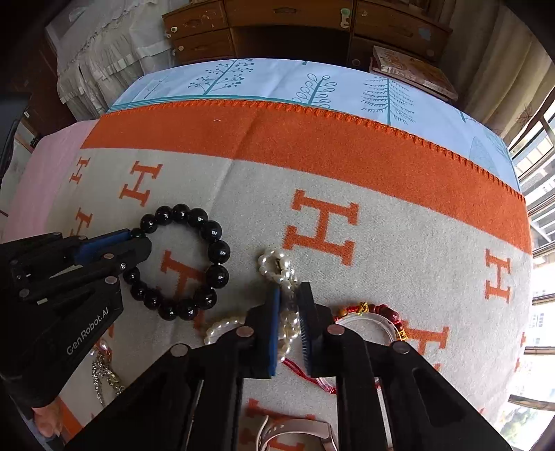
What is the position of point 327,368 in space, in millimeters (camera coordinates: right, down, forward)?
(15, 47, 66)

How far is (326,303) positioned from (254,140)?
134mm

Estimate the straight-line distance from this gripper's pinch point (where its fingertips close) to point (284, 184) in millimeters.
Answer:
76

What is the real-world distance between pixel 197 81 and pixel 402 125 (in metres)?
0.252

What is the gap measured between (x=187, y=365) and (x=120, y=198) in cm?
17.7

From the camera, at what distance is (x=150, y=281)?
0.130m

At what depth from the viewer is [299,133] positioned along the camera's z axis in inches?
6.28

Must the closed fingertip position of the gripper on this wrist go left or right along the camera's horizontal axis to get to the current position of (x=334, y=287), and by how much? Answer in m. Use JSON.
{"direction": "right", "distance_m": 0.027}

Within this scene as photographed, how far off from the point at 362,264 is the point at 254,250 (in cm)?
6.8

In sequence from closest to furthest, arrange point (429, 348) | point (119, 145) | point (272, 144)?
point (429, 348)
point (272, 144)
point (119, 145)

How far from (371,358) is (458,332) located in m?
0.105

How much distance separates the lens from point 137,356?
4.44 inches

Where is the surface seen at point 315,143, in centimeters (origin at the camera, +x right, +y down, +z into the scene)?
(2.3, -7.6, 15.5)

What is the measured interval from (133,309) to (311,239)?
0.142 meters

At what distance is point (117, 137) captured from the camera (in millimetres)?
186

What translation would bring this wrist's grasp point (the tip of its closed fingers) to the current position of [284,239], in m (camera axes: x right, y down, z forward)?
(-0.003, -0.036, 0.004)

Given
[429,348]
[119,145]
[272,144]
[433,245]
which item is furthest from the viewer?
[119,145]

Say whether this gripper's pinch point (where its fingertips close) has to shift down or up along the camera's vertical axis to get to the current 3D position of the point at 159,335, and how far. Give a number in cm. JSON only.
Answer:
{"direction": "down", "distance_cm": 3.2}

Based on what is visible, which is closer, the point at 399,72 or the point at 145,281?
the point at 145,281

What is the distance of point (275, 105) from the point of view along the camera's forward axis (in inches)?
6.78

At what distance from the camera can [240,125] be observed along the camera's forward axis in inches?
6.56

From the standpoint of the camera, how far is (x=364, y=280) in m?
0.123

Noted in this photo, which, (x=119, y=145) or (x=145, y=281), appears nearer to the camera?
(x=145, y=281)

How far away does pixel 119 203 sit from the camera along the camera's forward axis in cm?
15.3

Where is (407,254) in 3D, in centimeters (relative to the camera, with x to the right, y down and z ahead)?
(8.1, 1.1, 12.6)

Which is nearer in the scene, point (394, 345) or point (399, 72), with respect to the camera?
point (394, 345)

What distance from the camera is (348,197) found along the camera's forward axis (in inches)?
5.50
